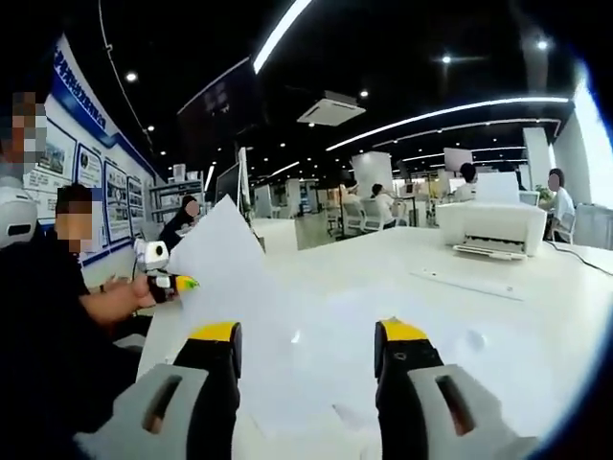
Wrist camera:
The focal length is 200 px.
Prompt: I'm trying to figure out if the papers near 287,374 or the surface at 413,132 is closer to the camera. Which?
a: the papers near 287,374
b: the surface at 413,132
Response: a

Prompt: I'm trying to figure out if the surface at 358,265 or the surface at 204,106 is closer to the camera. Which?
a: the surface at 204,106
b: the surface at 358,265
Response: b

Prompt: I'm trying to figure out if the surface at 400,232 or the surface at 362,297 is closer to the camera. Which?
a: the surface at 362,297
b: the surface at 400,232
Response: a

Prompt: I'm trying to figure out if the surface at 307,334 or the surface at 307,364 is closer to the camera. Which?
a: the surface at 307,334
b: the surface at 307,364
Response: b

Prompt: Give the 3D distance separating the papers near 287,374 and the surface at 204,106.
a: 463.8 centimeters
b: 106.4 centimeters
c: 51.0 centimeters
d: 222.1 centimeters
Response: b

